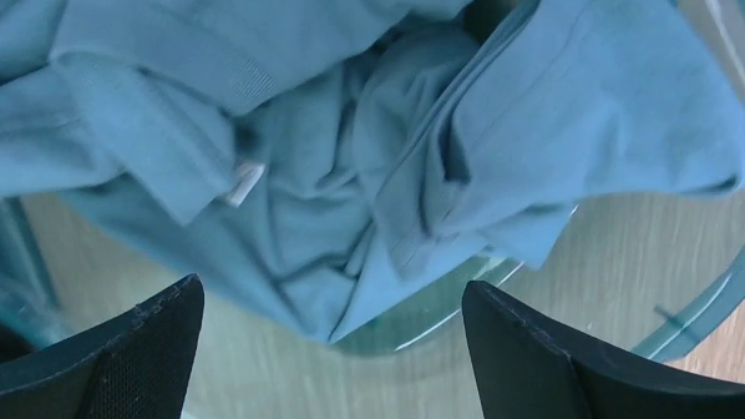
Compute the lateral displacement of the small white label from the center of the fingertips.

Left 0.038 m

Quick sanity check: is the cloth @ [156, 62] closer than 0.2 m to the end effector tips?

Yes

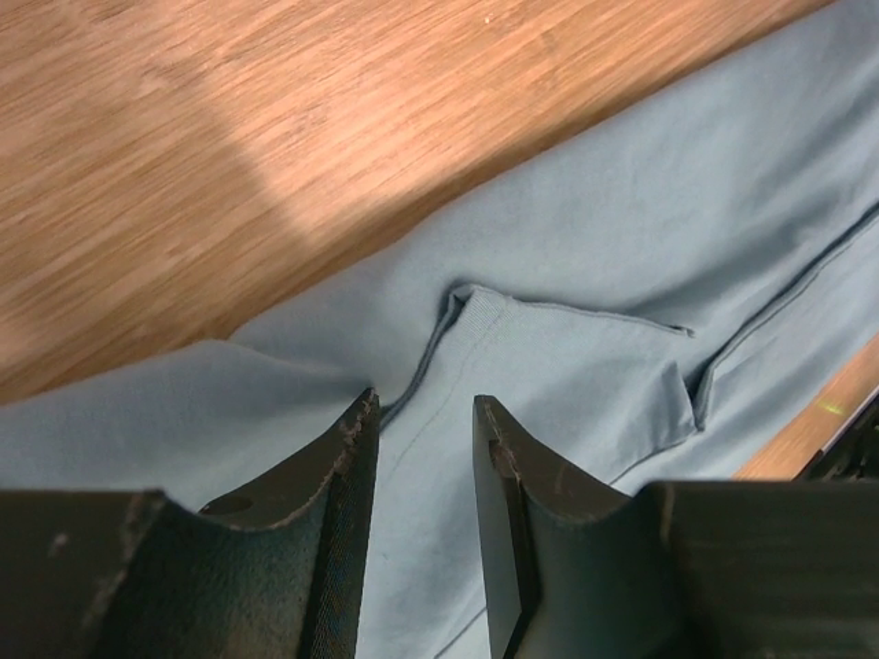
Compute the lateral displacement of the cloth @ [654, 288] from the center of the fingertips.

Right 0.096 m

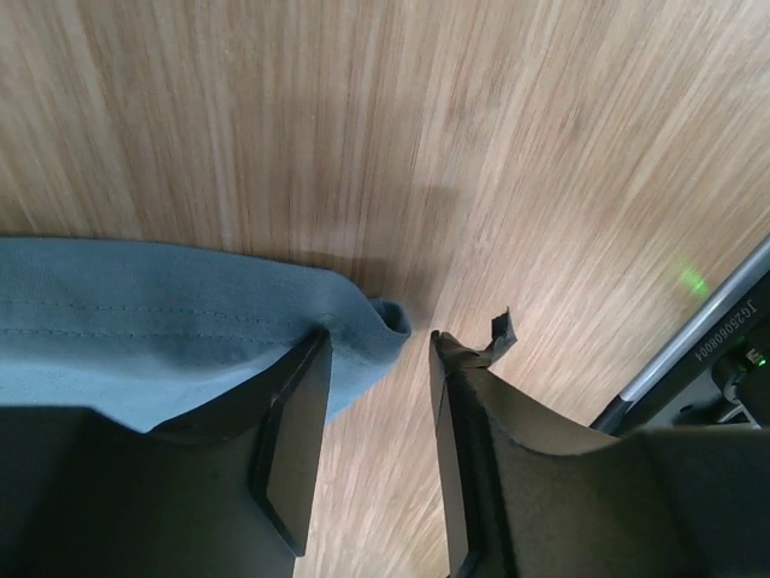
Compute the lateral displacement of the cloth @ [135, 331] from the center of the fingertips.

Left 0.062 m

